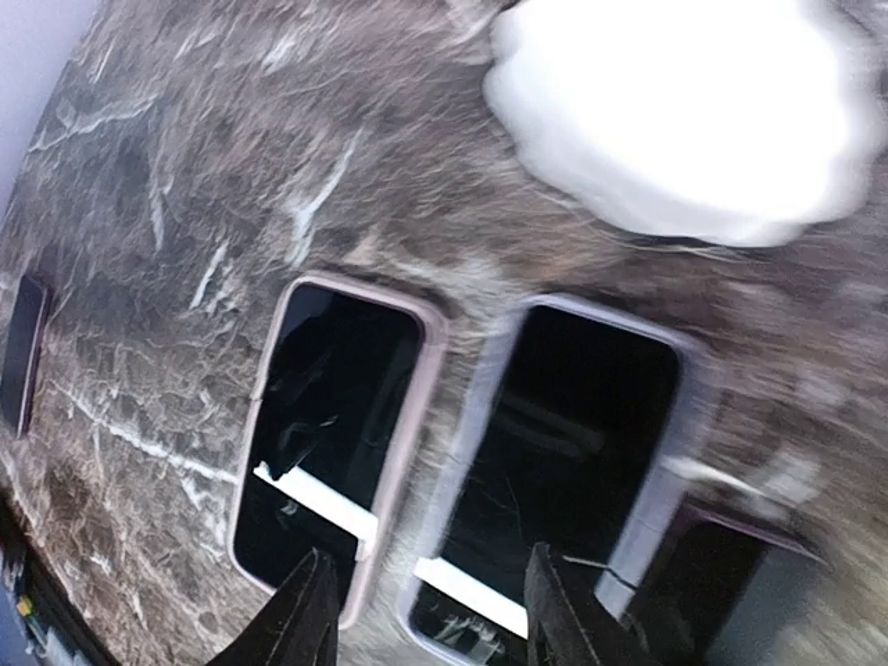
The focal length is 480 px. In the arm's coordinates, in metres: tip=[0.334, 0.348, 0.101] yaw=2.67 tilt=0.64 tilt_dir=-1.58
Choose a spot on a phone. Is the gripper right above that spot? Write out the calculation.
Phone: pixel (32, 301)
Going straight down, the gripper lands at: (506, 493)
Offset right in the picture ≈ -0.397 m
Offset up in the picture ≈ 0.110 m
Picture right, in the arm's axes = (cos(yaw), sin(yaw)) = (cos(2.67), sin(2.67)) = (-0.891, 0.454)
Picture up, in the arm's axes = (-sin(yaw), cos(yaw)) = (-0.454, -0.891)
Move = offset right × picture right + offset up × picture up = -0.397 × (-0.891, 0.454) + 0.110 × (-0.454, -0.891) = (0.304, -0.278) m
New position = tip + move = (0.334, 0.348) + (0.304, -0.278) = (0.638, 0.070) m
Length of the move = √(0.304² + (-0.278)²) = 0.412 m
Lined up (within 0.02 m)? 0.412 ≥ 0.02, so no
